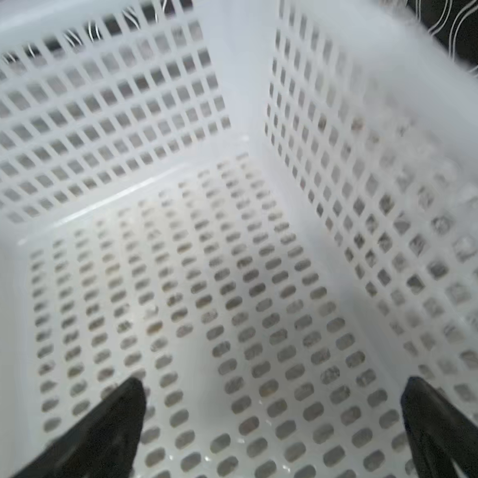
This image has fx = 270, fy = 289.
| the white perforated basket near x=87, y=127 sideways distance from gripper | 5.5 inches to the left |
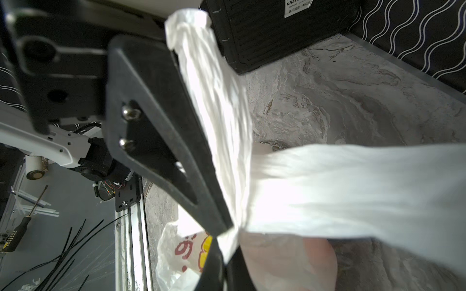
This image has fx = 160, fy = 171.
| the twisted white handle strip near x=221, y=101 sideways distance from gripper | 0.1 inches to the left |
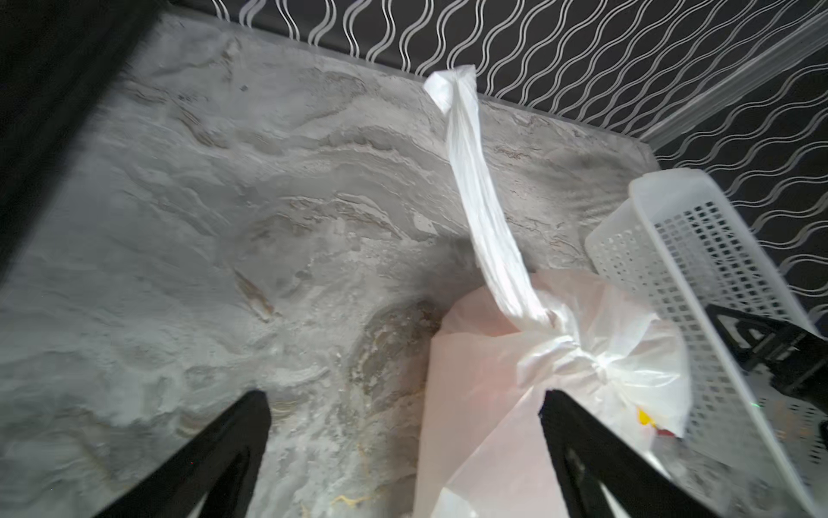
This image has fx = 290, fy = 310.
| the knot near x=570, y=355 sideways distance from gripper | 4.0 inches to the right |
